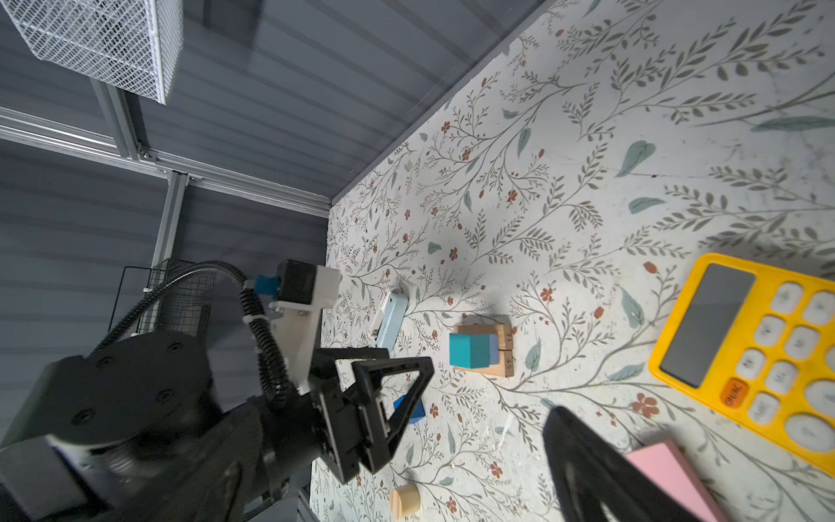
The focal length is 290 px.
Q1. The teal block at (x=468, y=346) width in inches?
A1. I'd say 1.6 inches.

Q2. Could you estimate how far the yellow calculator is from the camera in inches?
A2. The yellow calculator sits about 6.7 inches away.

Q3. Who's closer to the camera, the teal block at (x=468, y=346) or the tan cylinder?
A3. Pretty sure it's the teal block.

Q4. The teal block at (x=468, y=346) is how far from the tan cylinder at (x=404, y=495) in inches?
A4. Around 9.7 inches, point to point.

